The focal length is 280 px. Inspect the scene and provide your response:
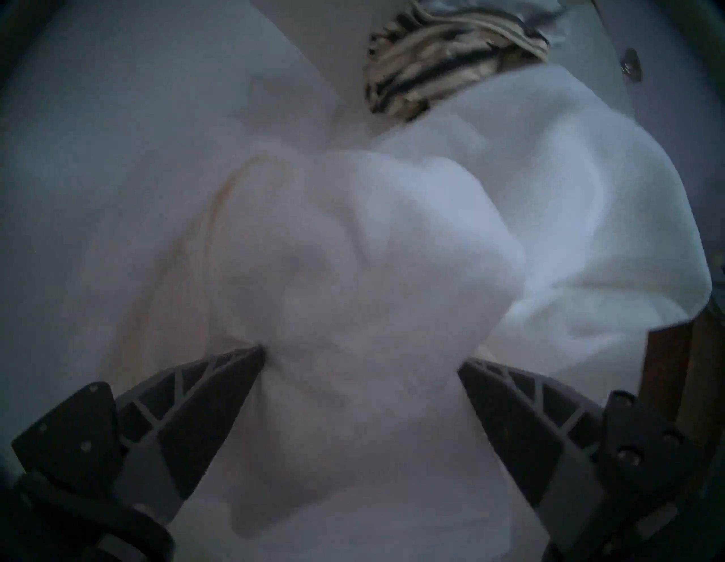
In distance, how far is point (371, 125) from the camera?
440 millimetres

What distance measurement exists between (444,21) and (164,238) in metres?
0.479

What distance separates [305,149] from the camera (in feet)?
1.807

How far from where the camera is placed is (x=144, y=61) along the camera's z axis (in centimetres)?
33.3

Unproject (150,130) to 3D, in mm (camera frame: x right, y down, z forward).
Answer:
(-322, -229, 362)

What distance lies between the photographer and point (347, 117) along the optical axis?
54.3 cm

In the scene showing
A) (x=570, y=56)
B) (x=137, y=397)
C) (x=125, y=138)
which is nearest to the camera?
(x=137, y=397)

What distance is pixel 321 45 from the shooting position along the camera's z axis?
1.606 ft

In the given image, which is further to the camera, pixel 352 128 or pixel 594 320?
pixel 352 128

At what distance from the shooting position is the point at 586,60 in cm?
19.8

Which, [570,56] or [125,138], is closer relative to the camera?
[570,56]

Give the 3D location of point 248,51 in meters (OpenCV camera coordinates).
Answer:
(-0.210, -0.427, 0.446)

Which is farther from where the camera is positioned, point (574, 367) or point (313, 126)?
point (313, 126)

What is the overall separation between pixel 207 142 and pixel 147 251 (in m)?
0.202

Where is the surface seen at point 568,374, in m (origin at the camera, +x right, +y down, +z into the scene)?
(0.103, 0.047, 0.123)

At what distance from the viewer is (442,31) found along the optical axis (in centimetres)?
26.7

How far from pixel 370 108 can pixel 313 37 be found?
0.702 feet

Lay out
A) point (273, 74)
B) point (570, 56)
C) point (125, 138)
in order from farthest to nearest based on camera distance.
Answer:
point (273, 74)
point (125, 138)
point (570, 56)

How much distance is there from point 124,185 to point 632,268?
0.555 m

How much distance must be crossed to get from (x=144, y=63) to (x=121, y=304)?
379mm

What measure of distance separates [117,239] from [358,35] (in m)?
0.535

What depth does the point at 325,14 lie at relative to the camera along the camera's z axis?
0.425 meters

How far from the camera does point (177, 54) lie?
0.365 meters
